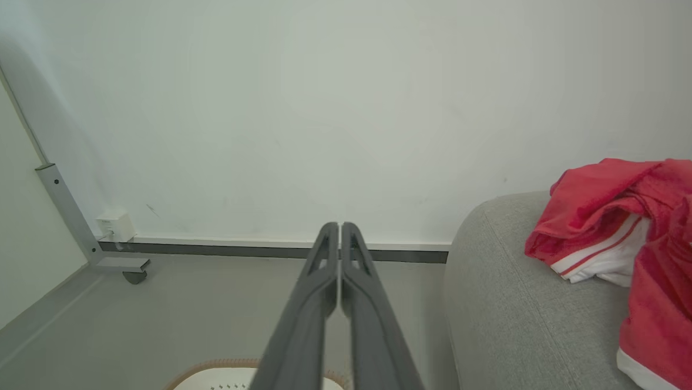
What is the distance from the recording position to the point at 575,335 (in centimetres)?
23.2

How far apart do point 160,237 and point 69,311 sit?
0.997 ft

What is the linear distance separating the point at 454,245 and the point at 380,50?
0.415m

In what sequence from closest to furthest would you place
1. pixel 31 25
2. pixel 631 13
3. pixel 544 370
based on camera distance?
1. pixel 544 370
2. pixel 631 13
3. pixel 31 25

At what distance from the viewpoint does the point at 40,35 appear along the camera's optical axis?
696mm

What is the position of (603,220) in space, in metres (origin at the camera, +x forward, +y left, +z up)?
(0.274, -0.253, -0.024)

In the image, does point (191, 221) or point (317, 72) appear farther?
point (191, 221)

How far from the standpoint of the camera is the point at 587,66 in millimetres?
553

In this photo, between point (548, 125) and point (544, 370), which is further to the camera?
point (548, 125)

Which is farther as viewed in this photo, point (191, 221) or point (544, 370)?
point (191, 221)

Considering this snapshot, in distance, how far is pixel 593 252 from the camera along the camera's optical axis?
0.872 feet

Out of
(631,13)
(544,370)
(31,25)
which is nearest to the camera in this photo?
(544,370)

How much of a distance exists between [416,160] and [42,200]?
946 mm

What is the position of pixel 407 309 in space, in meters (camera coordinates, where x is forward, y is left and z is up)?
(0.672, -0.147, -0.274)

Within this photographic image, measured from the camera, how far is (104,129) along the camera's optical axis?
78.5 cm

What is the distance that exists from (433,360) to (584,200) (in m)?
0.442

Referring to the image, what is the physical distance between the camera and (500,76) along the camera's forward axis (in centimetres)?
58.7

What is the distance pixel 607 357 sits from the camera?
206 mm

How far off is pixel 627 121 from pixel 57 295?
1.427 m

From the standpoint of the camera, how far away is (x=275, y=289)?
76.9 centimetres

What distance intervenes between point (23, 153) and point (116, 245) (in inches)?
15.16

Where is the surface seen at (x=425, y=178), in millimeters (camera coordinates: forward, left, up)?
(707, -194, 40)

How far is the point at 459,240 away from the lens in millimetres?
480
